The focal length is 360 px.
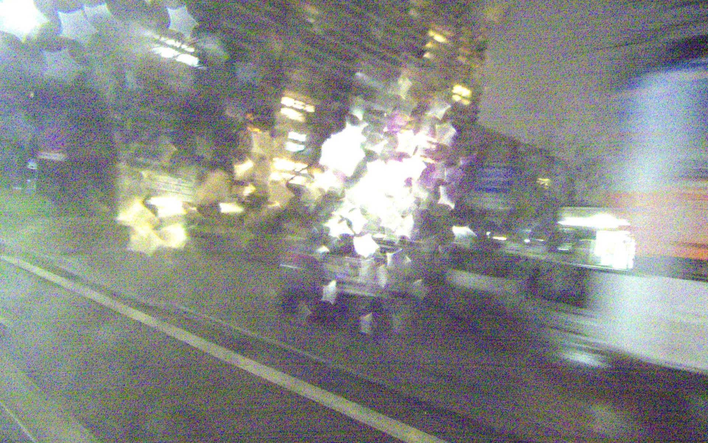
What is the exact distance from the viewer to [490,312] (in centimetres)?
788

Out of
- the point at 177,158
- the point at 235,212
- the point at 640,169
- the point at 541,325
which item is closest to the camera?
the point at 640,169

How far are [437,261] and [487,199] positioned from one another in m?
4.38

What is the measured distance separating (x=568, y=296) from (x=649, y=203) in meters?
8.91

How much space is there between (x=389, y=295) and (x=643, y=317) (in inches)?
130

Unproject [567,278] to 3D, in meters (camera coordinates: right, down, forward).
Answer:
(7.92, 1.70, 13.59)

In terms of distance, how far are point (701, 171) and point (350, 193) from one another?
25098 millimetres

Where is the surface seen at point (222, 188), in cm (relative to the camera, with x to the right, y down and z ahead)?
(-1218, -379, 3337)

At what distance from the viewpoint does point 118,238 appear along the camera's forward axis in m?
11.9

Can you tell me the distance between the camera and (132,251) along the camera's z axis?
10518 millimetres

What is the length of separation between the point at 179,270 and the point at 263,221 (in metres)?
17.1

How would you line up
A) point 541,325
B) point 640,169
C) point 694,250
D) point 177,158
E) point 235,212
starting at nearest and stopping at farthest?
point 694,250 < point 640,169 < point 541,325 < point 235,212 < point 177,158

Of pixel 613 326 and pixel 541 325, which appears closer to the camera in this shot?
pixel 613 326

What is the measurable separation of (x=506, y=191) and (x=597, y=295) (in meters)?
7.17

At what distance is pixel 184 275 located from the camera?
800 cm

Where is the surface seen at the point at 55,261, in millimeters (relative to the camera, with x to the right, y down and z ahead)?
(-6631, 637, 8050)

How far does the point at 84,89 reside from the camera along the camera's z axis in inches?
389

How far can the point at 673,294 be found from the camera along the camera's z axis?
14.4ft

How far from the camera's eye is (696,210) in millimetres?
4309

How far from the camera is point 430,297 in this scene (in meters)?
8.83

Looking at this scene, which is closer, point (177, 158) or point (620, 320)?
point (620, 320)

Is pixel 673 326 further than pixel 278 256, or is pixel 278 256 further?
pixel 278 256

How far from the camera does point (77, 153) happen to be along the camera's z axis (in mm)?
9999
